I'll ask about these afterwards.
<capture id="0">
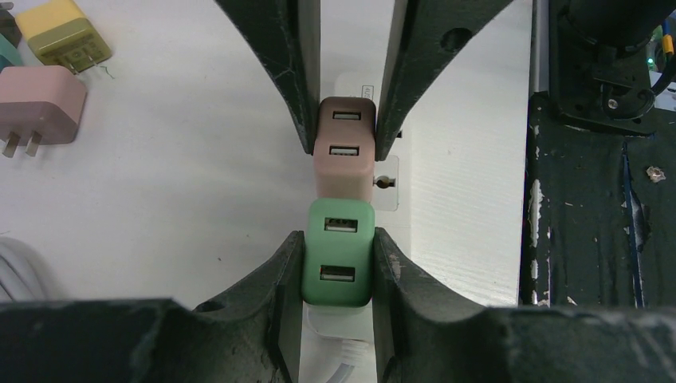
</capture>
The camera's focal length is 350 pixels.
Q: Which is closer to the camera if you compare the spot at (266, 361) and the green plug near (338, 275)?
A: spot at (266, 361)
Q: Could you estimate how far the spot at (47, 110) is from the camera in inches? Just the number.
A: 8.2
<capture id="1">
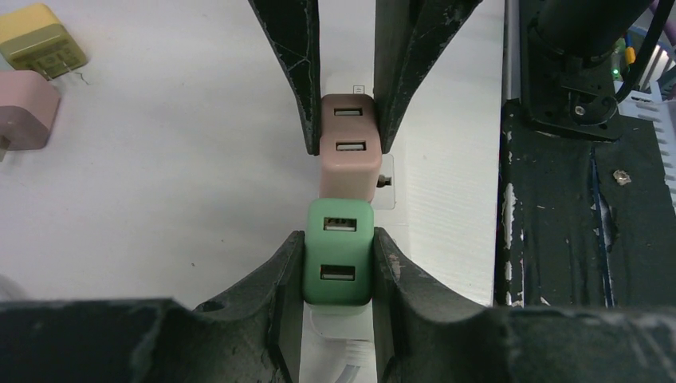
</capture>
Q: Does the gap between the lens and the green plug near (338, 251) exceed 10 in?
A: no
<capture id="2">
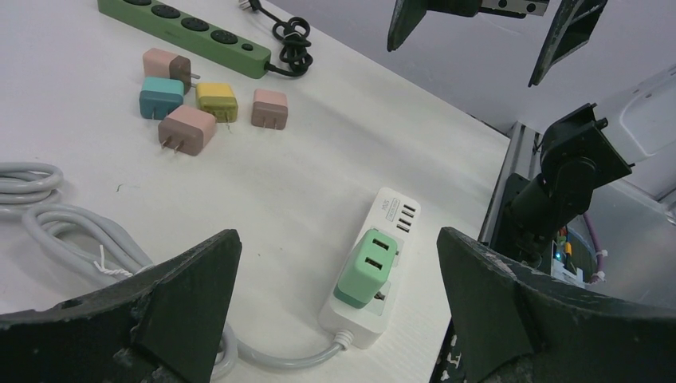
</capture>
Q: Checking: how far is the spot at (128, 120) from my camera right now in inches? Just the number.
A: 14.1
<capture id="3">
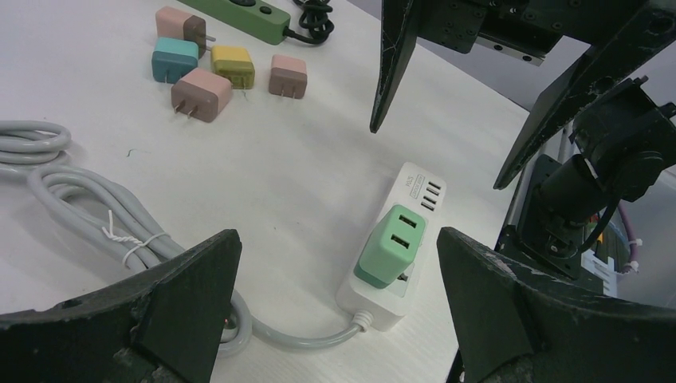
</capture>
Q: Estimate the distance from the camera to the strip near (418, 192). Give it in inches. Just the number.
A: 12.5
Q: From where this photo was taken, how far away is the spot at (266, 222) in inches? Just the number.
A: 11.2
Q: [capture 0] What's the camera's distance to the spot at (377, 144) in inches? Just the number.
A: 5.7
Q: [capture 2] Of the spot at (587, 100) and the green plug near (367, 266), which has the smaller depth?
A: green plug near (367, 266)
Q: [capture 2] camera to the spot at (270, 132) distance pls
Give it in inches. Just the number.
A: 16.4
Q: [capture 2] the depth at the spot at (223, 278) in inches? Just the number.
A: 5.0
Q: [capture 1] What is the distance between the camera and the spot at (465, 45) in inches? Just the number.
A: 11.6
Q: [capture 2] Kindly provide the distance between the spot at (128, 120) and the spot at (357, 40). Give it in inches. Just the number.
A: 20.5
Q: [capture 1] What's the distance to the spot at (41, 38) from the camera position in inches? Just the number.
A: 9.0
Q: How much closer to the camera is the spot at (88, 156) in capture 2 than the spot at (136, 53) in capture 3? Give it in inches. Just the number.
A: 2.1
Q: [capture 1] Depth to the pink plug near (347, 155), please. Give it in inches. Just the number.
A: 5.4
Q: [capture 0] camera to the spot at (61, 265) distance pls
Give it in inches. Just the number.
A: 7.6
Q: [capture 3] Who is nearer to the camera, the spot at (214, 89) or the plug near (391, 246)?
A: plug near (391, 246)
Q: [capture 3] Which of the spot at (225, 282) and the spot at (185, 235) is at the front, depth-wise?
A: spot at (225, 282)
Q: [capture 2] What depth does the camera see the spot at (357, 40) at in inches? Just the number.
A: 29.0
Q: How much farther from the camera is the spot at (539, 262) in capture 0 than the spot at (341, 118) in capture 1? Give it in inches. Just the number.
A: 2.4
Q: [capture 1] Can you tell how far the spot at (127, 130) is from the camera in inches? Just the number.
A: 9.2
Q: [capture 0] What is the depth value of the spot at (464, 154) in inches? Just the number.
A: 9.2
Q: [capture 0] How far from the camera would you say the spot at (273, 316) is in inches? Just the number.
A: 2.8
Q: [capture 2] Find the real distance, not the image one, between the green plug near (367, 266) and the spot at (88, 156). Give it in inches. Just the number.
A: 10.9
